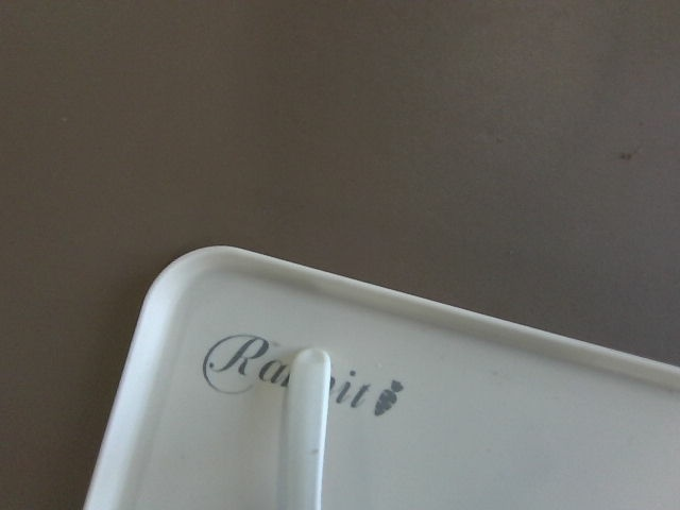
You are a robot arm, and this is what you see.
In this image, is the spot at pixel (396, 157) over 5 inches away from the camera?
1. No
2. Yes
2
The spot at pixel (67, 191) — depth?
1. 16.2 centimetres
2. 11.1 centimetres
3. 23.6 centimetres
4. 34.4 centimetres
3
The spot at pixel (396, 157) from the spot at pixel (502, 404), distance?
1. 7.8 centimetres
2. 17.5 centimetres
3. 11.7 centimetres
3
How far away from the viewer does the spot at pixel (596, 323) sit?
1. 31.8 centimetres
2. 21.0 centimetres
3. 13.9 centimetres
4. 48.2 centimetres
2
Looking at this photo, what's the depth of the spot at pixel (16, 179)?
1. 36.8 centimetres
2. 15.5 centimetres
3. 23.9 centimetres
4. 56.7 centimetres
3
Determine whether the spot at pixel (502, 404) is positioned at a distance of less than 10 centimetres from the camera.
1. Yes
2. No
2
